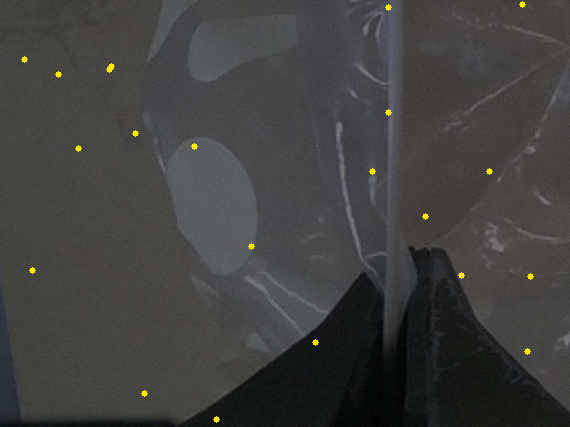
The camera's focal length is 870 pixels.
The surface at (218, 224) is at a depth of 0.395 m.
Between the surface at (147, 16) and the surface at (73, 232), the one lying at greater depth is the surface at (73, 232).
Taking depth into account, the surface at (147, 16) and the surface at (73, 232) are 0.123 m apart.
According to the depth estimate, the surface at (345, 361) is 0.095 m from the camera.
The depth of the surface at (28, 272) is 0.489 m.
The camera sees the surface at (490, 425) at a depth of 0.077 m.
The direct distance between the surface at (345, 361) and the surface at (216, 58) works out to 0.292 m.
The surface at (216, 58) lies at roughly 0.374 m from the camera.
